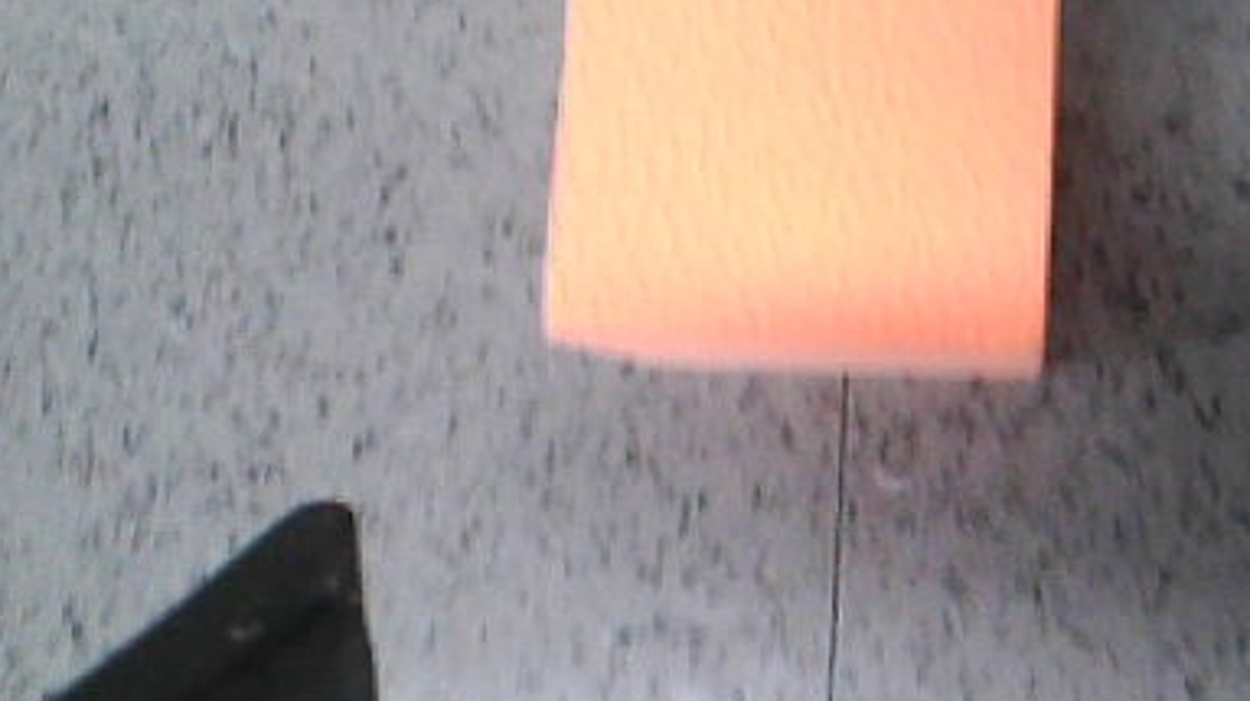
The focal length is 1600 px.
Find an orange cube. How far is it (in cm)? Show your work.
Pixel: (807, 109)
Edges: (562, 98), (1051, 115)
Span in pixels = √((1051 − 562)² + (115 − 98)²) = 489 px
True span ≈ 6.0 cm
Distance from the camera = focal length × true span ÷ span in pixels = 1600 × 6.0 ÷ 489 = 19.6 cm
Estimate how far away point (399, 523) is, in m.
0.251
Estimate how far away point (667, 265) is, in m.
0.191
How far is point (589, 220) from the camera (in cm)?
19.4
